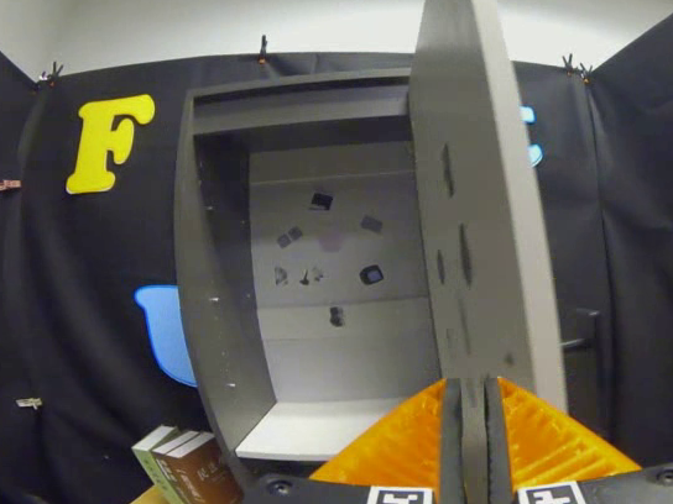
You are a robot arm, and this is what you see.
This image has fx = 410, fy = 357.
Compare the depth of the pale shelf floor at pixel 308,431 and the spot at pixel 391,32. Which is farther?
the spot at pixel 391,32

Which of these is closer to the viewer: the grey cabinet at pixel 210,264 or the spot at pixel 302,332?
the grey cabinet at pixel 210,264

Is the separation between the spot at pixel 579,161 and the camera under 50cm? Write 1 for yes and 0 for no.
0

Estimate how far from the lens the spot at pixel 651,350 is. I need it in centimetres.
87.0cm

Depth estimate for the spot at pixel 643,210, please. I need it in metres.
0.881m

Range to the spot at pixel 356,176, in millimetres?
811mm

